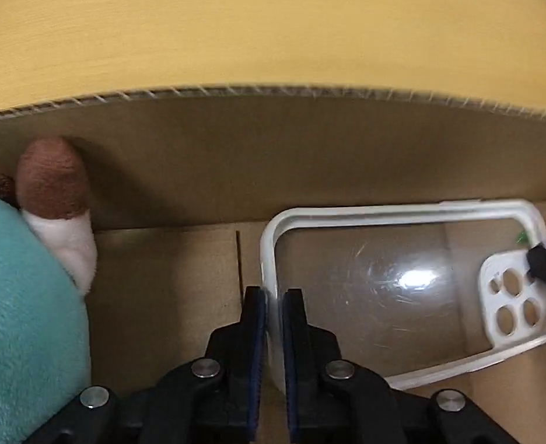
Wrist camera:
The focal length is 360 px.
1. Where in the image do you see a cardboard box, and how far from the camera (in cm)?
271,144, 9.8 cm
